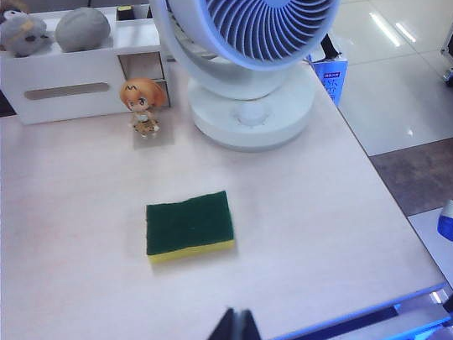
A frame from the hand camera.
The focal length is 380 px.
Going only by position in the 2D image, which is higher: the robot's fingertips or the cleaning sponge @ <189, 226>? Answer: The cleaning sponge @ <189, 226>
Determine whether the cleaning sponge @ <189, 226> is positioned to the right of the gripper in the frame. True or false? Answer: False
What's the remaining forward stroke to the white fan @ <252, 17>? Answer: 0.395 meters
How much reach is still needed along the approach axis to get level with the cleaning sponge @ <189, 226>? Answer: 0.303 meters
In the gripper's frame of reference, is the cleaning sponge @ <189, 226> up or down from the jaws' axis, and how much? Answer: Down: 0.218 meters
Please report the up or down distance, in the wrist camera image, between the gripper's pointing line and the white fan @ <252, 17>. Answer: Up: 0.010 meters
